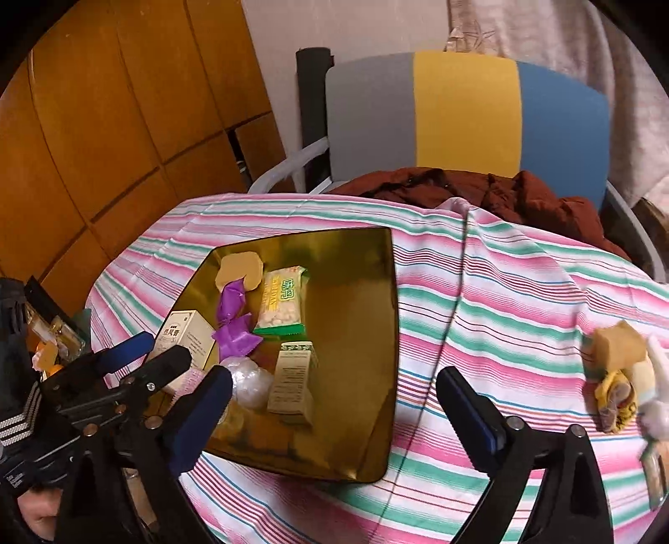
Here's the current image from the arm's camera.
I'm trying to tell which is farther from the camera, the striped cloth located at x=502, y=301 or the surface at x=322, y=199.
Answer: The surface at x=322, y=199 is deeper.
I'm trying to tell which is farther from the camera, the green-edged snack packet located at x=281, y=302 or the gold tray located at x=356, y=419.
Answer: The green-edged snack packet is deeper.
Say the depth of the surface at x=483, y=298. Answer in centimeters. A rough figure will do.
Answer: About 27 centimeters.
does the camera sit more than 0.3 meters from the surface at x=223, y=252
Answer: Yes
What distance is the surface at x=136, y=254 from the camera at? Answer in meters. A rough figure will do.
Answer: I'd estimate 0.59 meters.
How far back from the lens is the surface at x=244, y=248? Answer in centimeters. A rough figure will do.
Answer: 36 centimeters from the camera.
